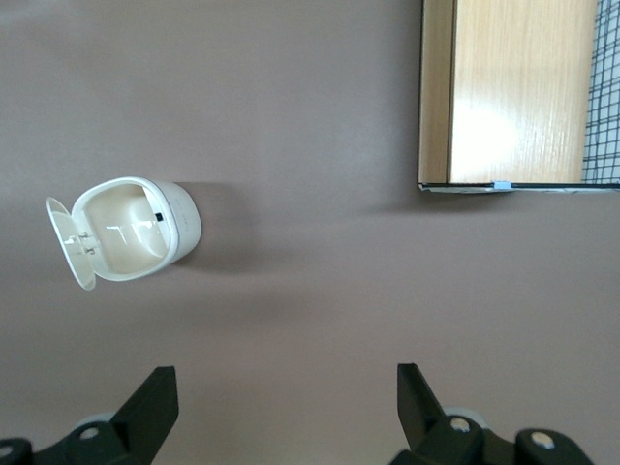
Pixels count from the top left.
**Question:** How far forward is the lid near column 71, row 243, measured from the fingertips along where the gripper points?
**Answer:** around 0.285 m

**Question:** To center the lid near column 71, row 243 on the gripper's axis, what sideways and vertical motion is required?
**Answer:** 0.280 m to the left and 0.004 m up

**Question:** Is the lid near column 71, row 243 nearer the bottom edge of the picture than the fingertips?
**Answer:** no

